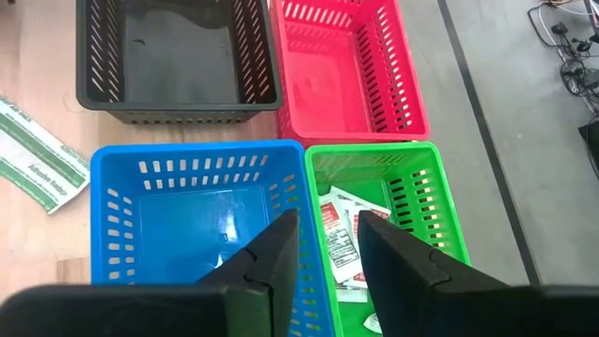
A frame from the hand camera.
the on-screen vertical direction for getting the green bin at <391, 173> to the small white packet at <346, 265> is down
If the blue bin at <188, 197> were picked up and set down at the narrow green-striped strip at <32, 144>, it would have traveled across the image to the left.
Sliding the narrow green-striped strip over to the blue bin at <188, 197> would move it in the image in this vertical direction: down.
